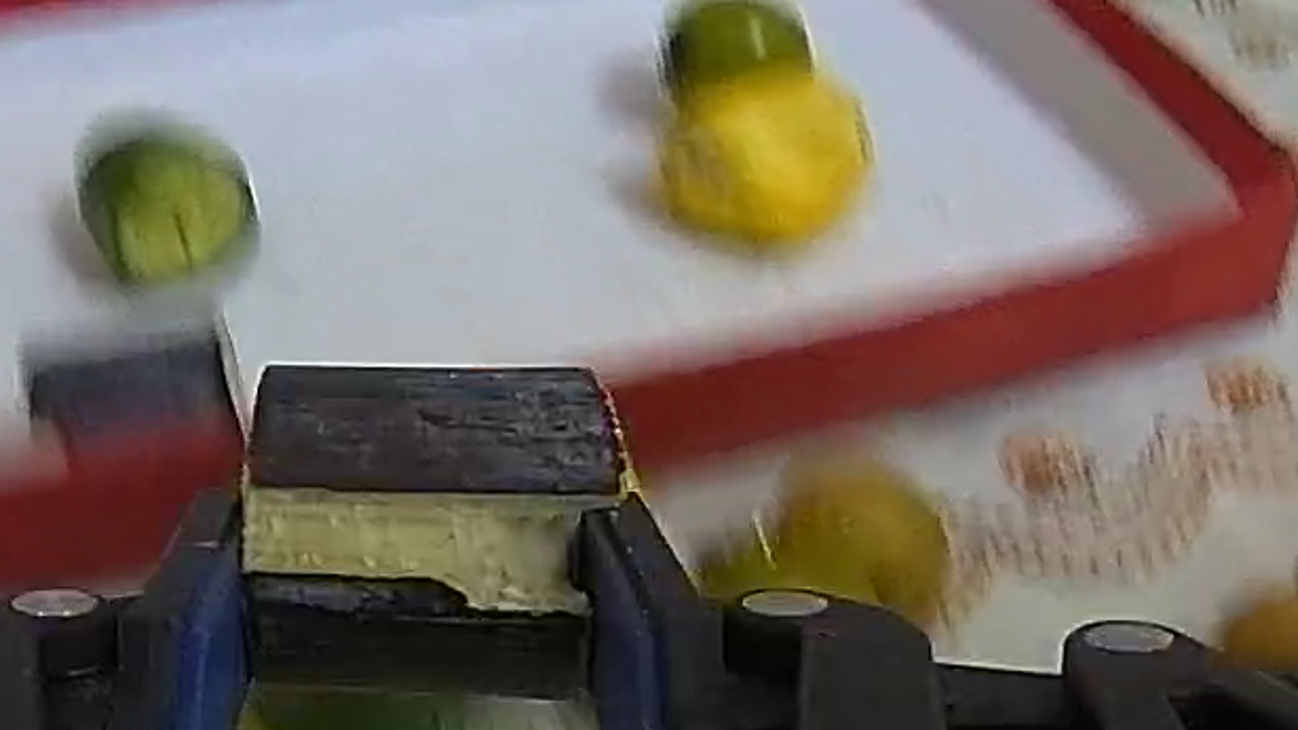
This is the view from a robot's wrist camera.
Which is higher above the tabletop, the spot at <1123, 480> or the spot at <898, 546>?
The spot at <898, 546>
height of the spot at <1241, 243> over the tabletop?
3 centimetres
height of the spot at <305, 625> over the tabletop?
9 centimetres
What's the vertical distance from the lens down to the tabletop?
20 centimetres
